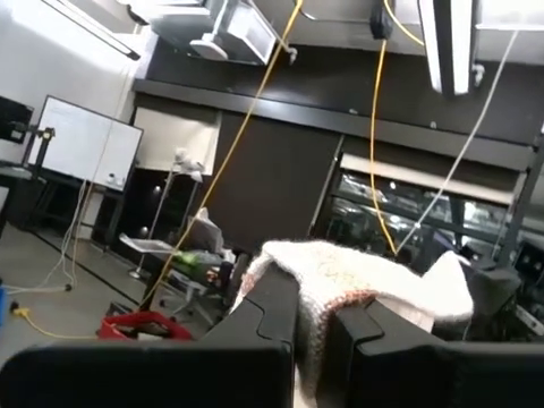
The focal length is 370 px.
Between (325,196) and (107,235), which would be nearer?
(325,196)

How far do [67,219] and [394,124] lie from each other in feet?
13.056

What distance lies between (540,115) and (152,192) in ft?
12.630

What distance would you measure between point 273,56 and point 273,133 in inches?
30.67

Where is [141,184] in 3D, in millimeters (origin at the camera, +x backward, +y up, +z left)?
(-4593, 251, 1668)

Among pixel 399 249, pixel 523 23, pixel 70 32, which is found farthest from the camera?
pixel 70 32

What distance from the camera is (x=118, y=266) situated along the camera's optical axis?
14.639ft

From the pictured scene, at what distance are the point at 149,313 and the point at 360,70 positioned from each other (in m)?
2.796

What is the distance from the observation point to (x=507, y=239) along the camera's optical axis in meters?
2.606

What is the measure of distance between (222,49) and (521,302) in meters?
3.677

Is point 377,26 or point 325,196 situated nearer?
point 377,26

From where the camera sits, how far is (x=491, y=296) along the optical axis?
40.6cm

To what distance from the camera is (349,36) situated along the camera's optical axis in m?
3.236

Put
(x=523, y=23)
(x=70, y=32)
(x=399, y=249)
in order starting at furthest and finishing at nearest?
1. (x=70, y=32)
2. (x=399, y=249)
3. (x=523, y=23)

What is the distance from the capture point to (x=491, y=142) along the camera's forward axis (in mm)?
2663

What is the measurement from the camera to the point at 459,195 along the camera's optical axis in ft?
9.275

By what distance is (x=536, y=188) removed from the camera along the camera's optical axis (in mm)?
2622

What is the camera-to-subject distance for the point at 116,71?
14.224 feet

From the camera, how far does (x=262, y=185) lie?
3677 millimetres

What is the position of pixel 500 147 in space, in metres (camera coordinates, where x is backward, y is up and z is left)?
(-2.632, 0.394, -1.602)

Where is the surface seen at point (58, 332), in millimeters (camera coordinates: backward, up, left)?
(-2668, -970, 1612)

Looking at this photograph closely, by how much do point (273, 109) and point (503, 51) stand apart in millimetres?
1947
